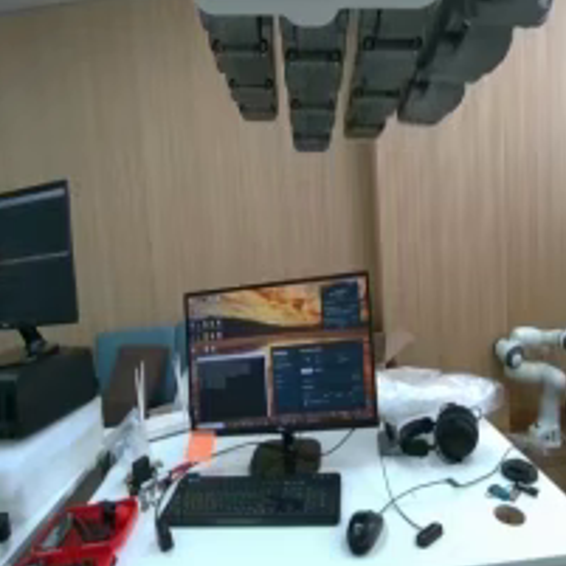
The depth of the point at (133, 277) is 2.80 meters.
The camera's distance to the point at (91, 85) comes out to 2.78 meters.
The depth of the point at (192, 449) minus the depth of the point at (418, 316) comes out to -1.48 meters.
